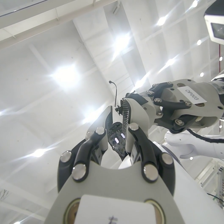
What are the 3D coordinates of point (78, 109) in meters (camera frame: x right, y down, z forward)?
(-0.868, -0.084, 2.518)

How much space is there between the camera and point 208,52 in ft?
10.948

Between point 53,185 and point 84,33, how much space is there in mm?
4011

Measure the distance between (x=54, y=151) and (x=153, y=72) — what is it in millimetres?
3635

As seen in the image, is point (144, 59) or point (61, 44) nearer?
point (61, 44)

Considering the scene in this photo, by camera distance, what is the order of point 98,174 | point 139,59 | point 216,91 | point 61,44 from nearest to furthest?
point 98,174
point 216,91
point 61,44
point 139,59

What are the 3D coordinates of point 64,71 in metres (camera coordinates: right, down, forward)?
(-1.059, -0.915, 2.100)

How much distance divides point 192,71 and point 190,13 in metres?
1.802

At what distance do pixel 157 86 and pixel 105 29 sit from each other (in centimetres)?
254.9

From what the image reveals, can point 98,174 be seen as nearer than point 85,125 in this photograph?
Yes

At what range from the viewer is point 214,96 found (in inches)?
5.85

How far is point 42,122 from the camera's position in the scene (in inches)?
94.42

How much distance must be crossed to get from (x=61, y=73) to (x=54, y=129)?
1.401 meters

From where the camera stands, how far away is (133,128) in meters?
0.096

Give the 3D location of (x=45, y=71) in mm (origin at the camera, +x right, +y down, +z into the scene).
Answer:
(-1412, -877, 2049)

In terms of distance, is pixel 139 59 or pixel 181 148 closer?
pixel 181 148

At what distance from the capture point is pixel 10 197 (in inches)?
97.15

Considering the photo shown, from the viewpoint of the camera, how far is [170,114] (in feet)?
0.512

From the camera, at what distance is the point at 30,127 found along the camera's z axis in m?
2.345

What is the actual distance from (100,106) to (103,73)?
0.923 metres

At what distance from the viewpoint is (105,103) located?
9.098 ft

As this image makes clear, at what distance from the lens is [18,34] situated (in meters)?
1.515

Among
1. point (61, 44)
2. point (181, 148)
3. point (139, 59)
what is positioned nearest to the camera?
point (181, 148)
